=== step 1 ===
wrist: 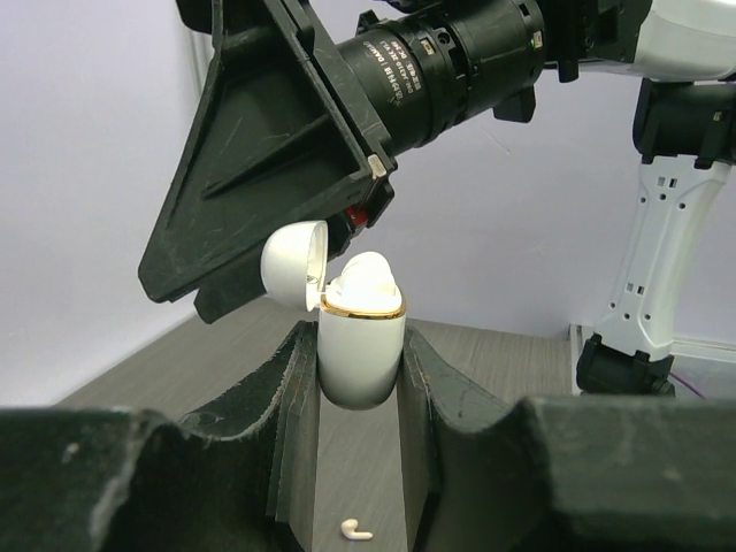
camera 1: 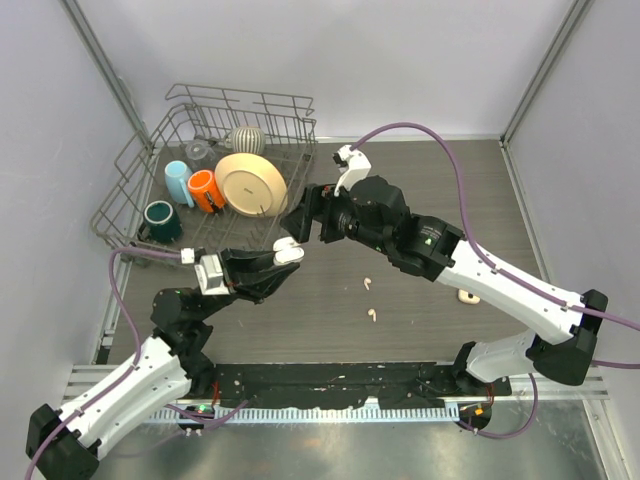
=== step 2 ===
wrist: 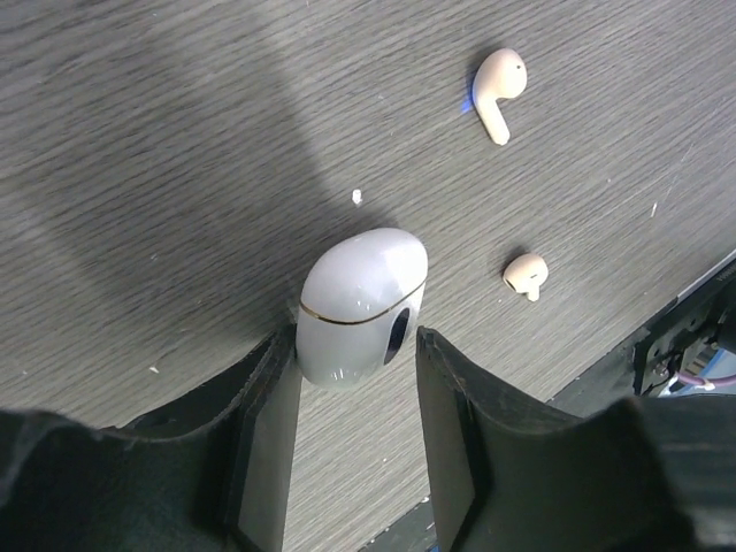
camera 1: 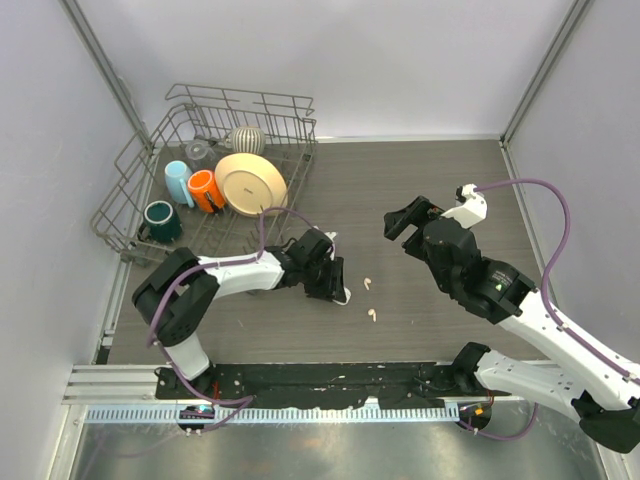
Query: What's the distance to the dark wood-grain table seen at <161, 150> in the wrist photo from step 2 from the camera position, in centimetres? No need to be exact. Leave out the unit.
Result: 11
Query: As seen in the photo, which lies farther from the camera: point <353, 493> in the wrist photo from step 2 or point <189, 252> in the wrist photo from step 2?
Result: point <353, 493> in the wrist photo from step 2
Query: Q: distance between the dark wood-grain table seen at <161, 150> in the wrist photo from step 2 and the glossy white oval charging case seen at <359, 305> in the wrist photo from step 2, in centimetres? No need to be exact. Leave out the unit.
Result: 6
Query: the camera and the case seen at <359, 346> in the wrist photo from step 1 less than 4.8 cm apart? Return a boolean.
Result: false
